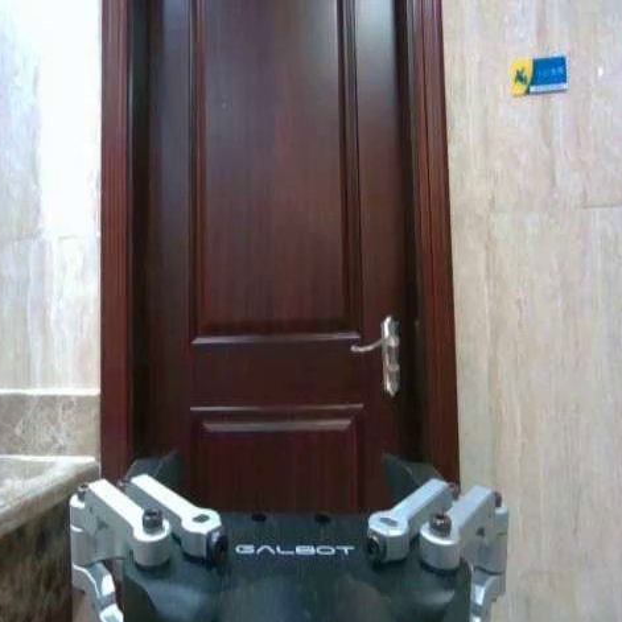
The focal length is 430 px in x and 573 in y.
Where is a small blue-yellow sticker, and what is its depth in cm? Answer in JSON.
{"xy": [536, 75], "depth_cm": 99.4}
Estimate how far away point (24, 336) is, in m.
1.051
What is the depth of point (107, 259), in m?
1.021
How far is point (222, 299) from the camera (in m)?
1.116
